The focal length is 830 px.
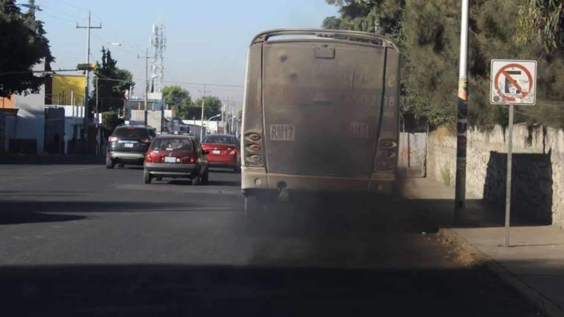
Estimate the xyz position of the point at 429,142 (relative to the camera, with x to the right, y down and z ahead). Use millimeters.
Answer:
(6148, -663, 34625)

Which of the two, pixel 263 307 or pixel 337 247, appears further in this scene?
pixel 337 247

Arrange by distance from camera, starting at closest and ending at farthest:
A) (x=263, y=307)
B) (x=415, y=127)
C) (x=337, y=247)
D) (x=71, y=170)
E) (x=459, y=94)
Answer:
(x=263, y=307)
(x=337, y=247)
(x=459, y=94)
(x=71, y=170)
(x=415, y=127)

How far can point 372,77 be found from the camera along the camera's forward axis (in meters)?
14.2

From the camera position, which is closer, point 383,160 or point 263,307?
point 263,307

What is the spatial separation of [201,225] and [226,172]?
22.1 m

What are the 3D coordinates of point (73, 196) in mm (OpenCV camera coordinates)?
(-5323, 966, 21188)

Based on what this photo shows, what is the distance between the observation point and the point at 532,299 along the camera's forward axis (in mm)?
9164

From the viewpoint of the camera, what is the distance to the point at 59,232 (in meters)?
14.0

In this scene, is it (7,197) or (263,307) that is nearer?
(263,307)

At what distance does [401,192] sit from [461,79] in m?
4.94

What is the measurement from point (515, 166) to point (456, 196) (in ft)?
11.0

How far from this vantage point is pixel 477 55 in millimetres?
21031

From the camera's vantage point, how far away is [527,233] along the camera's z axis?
15.2 metres

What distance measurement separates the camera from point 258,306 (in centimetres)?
852

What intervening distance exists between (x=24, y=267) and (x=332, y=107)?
5979 mm

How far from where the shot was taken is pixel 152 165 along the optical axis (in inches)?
1032

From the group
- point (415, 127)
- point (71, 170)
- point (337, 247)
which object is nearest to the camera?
point (337, 247)

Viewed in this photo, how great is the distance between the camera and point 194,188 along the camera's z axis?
25719 mm

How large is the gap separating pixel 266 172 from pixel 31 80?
41.4 m

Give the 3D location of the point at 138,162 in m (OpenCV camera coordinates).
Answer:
(-6.17, 0.16, 35.62)

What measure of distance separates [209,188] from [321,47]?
495 inches

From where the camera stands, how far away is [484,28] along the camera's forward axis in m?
20.5
